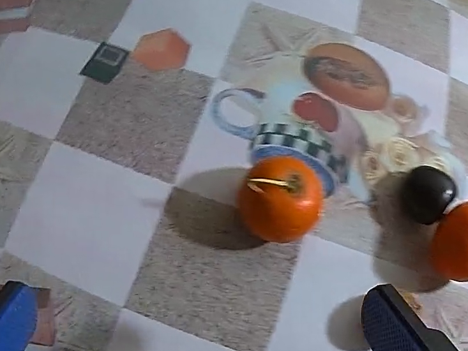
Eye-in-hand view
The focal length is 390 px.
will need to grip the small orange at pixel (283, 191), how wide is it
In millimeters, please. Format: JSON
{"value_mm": 35}
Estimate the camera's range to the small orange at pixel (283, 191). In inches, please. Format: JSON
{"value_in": 6.0}
